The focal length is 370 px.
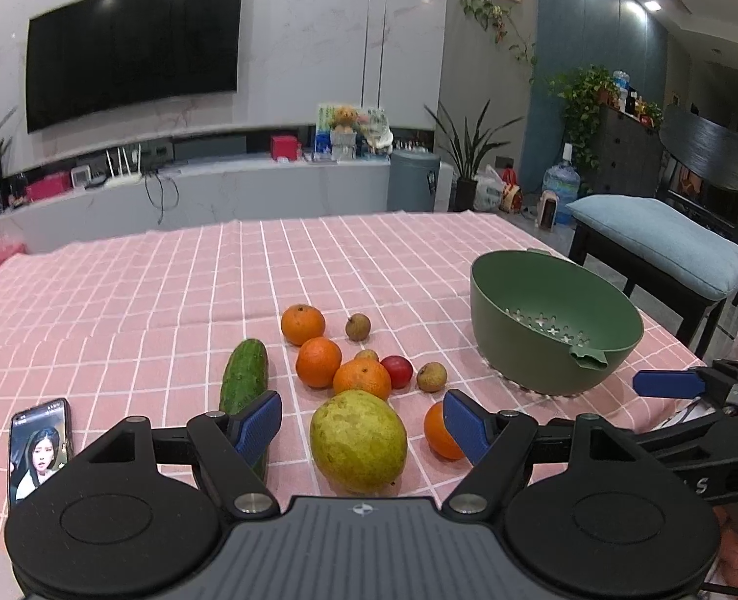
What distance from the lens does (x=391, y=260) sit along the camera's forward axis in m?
0.566

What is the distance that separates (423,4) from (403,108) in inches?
28.36

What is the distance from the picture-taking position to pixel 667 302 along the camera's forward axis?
579 mm

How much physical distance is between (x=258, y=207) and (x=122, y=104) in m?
0.970

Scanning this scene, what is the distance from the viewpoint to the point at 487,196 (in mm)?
2299

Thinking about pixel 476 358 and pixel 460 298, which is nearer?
pixel 476 358

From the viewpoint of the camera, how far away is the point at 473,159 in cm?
209.5

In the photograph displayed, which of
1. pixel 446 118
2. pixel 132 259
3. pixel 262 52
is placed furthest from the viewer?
pixel 446 118

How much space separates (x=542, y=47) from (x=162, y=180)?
2.642m

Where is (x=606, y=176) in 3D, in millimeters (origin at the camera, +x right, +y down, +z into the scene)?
(1920, -1009, 2366)

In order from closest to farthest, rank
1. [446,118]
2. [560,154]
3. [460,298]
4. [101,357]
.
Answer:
1. [101,357]
2. [460,298]
3. [446,118]
4. [560,154]

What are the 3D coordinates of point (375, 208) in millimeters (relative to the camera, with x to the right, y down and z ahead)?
(37, -504, 1972)

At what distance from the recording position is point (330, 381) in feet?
0.999

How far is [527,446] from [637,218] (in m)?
0.811

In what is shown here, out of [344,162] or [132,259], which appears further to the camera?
[344,162]

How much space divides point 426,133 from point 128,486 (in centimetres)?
237.5

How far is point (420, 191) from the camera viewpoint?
1.749m

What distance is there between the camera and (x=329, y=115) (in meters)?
1.851

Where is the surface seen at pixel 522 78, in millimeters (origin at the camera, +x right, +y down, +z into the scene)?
(1097, -1585, 2084)

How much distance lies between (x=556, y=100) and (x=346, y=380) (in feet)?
9.588

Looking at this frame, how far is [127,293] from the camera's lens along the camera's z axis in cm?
43.3

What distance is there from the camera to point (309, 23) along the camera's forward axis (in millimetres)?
1539

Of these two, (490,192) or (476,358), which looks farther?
(490,192)
